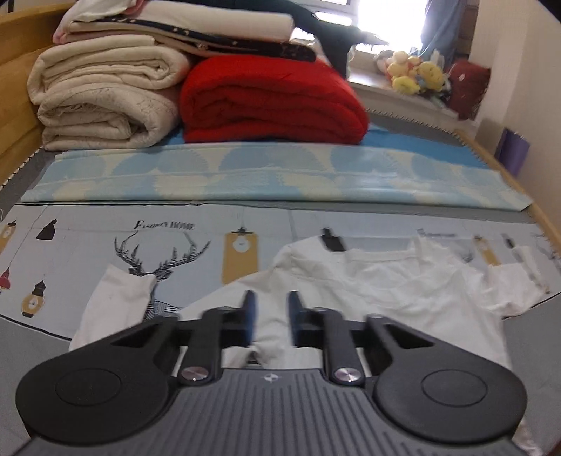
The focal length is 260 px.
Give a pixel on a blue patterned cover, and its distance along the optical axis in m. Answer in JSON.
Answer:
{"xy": [281, 175], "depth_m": 0.612}

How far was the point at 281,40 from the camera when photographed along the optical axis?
605mm

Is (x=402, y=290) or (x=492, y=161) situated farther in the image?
(x=492, y=161)

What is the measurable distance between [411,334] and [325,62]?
92.3cm

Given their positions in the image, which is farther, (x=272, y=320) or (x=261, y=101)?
(x=261, y=101)

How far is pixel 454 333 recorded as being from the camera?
34.4 centimetres

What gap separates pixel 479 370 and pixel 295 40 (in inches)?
34.33

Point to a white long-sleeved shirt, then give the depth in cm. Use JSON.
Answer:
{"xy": [386, 291], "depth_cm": 40.7}

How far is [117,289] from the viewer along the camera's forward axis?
357 mm

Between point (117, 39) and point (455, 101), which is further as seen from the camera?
point (455, 101)

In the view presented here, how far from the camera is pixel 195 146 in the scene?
692 millimetres

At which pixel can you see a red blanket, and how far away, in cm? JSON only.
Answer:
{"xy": [270, 102], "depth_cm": 64.4}

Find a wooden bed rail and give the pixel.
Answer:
[547, 225]

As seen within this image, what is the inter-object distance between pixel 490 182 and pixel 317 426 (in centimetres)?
119.2

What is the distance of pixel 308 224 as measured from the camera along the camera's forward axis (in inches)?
20.20

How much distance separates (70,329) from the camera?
29.0cm

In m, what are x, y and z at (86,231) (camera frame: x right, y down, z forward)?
(-0.386, -0.008, 0.434)

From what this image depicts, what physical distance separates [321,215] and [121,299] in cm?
40.9

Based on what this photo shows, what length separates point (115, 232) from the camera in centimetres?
44.1

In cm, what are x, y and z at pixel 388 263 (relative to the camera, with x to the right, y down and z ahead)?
(21.1, 5.4, 45.5)

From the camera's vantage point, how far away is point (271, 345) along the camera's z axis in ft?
1.074
